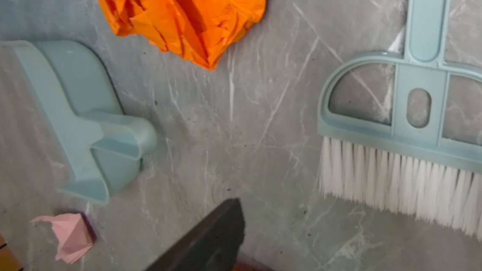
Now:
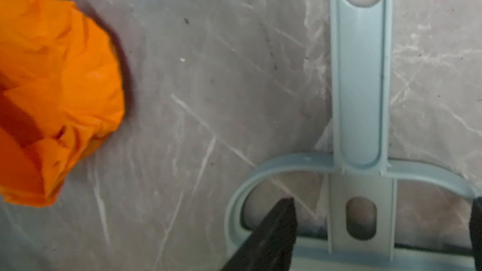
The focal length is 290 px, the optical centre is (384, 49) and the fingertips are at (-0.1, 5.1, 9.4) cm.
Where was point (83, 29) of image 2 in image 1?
out of view
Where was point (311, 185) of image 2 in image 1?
[382, 81]
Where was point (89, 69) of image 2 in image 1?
out of view
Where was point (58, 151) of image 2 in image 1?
[222, 32]
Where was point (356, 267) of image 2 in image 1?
[410, 148]
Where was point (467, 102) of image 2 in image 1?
out of view
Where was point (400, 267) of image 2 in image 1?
[446, 152]
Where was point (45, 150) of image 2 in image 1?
[209, 37]
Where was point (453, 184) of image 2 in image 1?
out of view
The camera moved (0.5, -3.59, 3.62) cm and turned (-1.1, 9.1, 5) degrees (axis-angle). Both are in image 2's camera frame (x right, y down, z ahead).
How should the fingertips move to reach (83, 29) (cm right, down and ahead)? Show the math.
Match in image 1: out of view, so can't triangulate
Depth ≈ 9.1 cm
Right of the camera = (x − centre x) × depth / focal length = (83 − 384) × 9.1 / 290 = -9.4 cm
Down from the camera = (y − centre y) × depth / focal length = (29 − 49) × 9.1 / 290 = -0.6 cm
From the fingertips = (right, down, depth) − fingertips = (-9.4, -0.6, 9.1) − (-0.1, 5.1, 9.4) = (-9.3, -5.7, -0.3) cm
If I closed now, would that point be between the fingertips? no
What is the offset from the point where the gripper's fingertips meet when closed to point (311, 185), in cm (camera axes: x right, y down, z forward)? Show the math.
Match in image 1: (382, 81)
Lens distortion: small
Without the rotation = (382, 81) rotated by (1.1, -9.1, -5) degrees = (338, 78)
Disparity in y = 78 − 185 = -107 px
Pixels from centre = 78 − 49 = 29 px
Depth = (focal length × move down − pixels from centre × move ahead) / disparity = (290 × (-3.59) − 29 × 3.62) / (-107) = (-1041.1 − 104.98) / (-107) = -1146.08 / (-107) = 10.7 cm
Right of the camera ≈ -2.7 cm
Down from the camera ≈ 4.7 cm
From the fingertips = (right, down, depth) − fingertips = (-2.7, 4.7, 10.7) − (-0.1, 5.1, 9.4) = (-2.6, -0.4, 1.3) cm
If I closed now, would that point be between the fingertips? maybe
